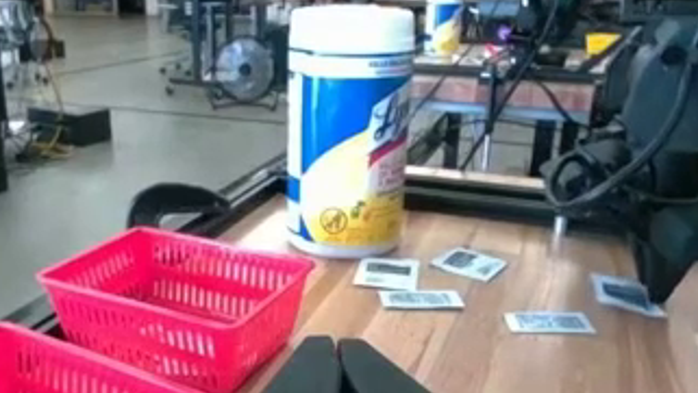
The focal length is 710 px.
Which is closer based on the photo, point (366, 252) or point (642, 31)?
point (642, 31)

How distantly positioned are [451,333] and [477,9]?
1.80 m

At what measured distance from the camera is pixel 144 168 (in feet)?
12.63

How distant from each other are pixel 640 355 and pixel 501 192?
328 millimetres

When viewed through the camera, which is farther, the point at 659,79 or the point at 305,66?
the point at 305,66

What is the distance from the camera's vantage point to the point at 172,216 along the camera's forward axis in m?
0.69

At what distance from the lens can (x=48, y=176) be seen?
371.4 centimetres

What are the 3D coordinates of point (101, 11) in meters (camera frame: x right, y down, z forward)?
(-1.911, -1.414, 5.366)

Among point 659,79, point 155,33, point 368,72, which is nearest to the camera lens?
point 659,79

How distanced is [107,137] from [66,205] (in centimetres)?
120.9

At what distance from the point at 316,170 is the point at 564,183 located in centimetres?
21.1

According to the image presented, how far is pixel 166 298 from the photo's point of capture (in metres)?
0.54

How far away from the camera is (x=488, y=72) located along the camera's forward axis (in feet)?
5.61

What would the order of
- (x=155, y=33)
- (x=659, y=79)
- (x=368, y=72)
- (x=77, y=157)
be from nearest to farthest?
(x=659, y=79)
(x=368, y=72)
(x=77, y=157)
(x=155, y=33)

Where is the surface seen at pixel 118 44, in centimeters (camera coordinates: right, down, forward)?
(-174.1, -114.0, 525.2)

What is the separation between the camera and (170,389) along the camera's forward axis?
320mm

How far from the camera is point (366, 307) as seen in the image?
548 millimetres

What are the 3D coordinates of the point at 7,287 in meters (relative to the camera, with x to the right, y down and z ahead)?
(-1.250, 0.331, 2.446)

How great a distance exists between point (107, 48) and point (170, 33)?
0.52 metres

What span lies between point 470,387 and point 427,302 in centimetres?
12.3

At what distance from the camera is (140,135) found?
4.53 metres

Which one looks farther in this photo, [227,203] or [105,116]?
[105,116]

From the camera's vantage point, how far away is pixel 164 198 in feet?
2.25
